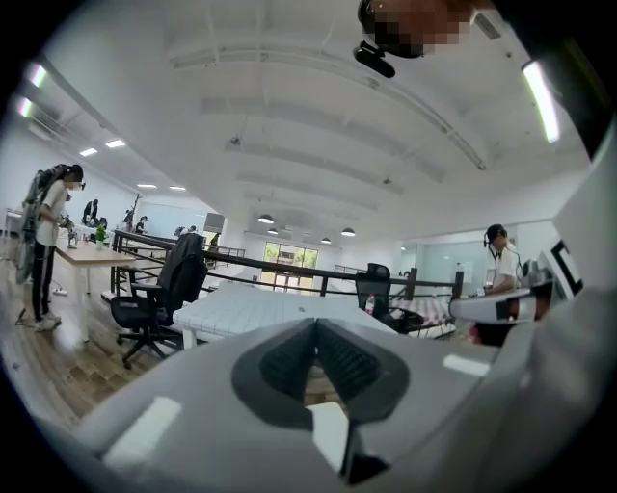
Measured from the camera, the point at 356,277 sits behind the table at 245,311 by 0.71 metres.
The range from the camera to the point at 415,171 is 2.87 metres.
From the lens, the point at 316,155 is about 3.13 metres away.
The distance between the camera and the point at 348,199 comes out to 4.68 metres.
The estimated depth of the point at 291,184 from the camera is 4.30 metres.
